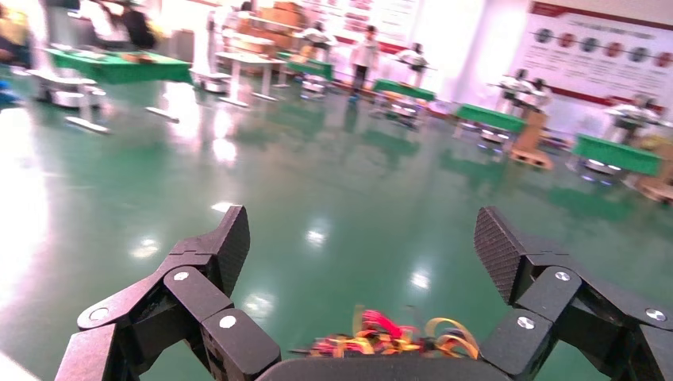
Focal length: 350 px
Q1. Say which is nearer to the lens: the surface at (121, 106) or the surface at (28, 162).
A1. It looks like the surface at (28, 162) is nearer.

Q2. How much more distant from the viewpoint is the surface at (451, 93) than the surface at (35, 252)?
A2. Approximately 4.41 meters.

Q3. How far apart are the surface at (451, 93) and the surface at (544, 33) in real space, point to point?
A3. It's about 1.61 meters.

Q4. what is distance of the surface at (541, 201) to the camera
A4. Its depth is about 3.50 meters.

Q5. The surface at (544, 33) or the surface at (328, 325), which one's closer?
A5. the surface at (328, 325)

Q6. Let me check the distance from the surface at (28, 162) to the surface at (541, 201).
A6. roughly 4.39 meters

